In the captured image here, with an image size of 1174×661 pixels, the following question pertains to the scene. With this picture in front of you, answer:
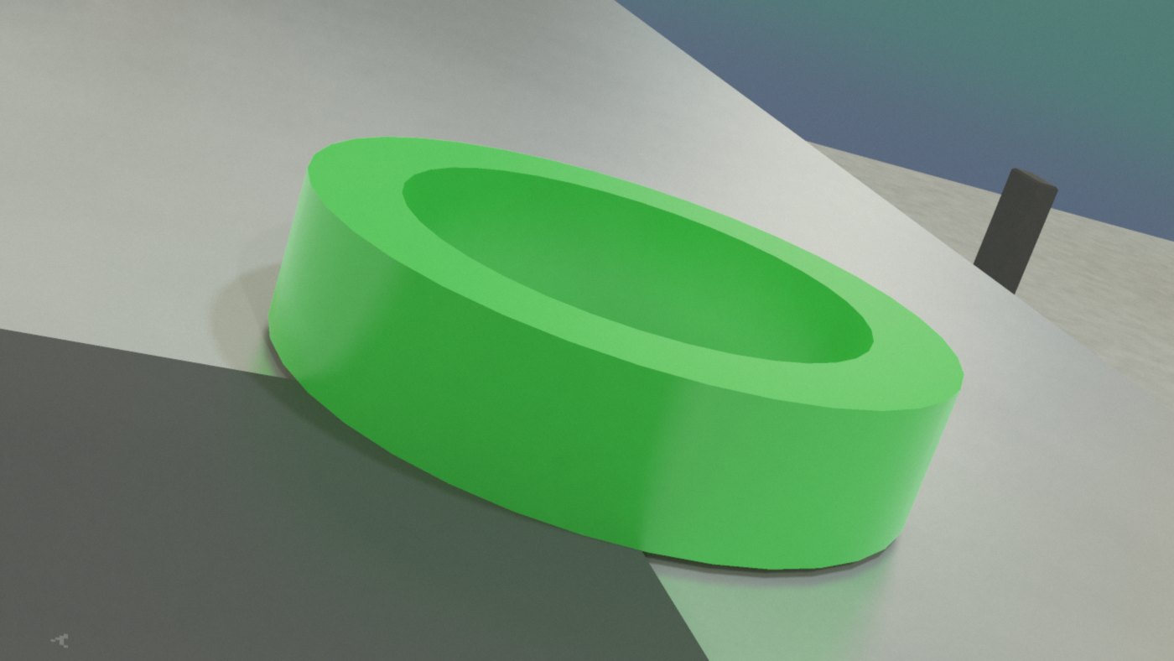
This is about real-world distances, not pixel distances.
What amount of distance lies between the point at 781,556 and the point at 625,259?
8.7 cm

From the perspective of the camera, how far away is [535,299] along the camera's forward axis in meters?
0.21

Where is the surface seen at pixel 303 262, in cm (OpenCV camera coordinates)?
(-4.0, -0.9, 22.1)

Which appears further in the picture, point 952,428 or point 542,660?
point 952,428

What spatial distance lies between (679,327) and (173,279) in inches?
3.55

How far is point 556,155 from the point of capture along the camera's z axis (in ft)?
1.38

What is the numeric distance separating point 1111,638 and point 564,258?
11.2 cm

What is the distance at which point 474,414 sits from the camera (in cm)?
20.0

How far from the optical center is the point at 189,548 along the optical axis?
16.8 centimetres

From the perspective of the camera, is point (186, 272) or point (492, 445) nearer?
point (492, 445)

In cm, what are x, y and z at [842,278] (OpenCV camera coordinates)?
(4.4, -0.9, 27.4)

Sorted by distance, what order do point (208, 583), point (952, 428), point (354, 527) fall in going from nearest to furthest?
point (208, 583) < point (354, 527) < point (952, 428)

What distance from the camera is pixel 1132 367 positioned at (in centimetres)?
329.8

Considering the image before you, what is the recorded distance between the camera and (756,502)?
204 mm

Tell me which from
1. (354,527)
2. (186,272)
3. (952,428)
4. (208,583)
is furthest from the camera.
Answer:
(952,428)

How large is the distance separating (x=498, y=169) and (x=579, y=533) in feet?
0.29

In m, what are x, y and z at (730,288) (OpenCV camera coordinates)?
(0.025, -0.007, 0.279)

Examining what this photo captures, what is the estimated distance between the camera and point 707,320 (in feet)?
0.92

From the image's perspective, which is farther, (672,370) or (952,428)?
(952,428)

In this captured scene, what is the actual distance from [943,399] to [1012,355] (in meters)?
0.16

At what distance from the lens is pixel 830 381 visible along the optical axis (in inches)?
8.39

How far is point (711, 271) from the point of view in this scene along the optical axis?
11.02 inches

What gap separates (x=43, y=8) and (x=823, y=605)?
277 mm
